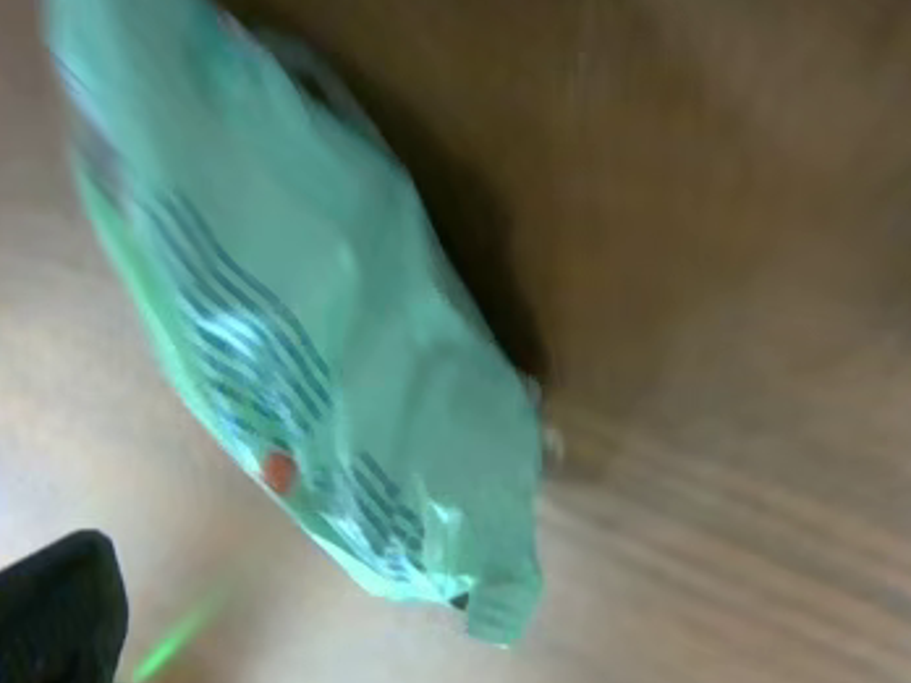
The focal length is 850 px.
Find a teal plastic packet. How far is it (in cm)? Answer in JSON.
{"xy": [339, 372], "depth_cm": 11.9}
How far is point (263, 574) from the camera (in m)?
0.270
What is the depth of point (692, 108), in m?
0.112
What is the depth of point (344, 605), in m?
0.251
